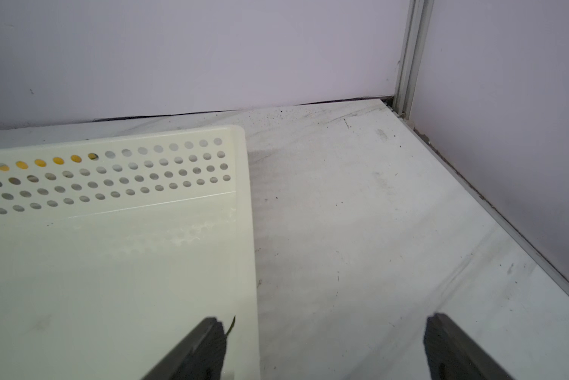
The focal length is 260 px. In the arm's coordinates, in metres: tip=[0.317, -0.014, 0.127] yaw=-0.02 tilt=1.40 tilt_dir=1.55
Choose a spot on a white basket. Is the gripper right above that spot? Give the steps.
White basket: at (120, 174)
Spot straight below the gripper: below the image
Offset right in the image ~ -0.217 m
Offset up in the image ~ 0.176 m
Image right, in the arm's axes = (cos(yaw), sin(yaw)) = (cos(-0.02), sin(-0.02)) = (1.000, -0.020)
Image up, in the arm's axes = (-sin(yaw), cos(yaw)) = (0.020, 1.000)
Move = offset right * image right + offset up * image up = -0.217 * (1.000, -0.020) + 0.176 * (0.020, 1.000) = (-0.213, 0.180) m
New position = tip + move = (0.317, -0.014) + (-0.213, 0.180) = (0.104, 0.166) m
Length of the move = sqrt((-0.213)**2 + 0.180**2) = 0.279 m
Lined up (within 0.02 m)? 0.279 >= 0.02, so no
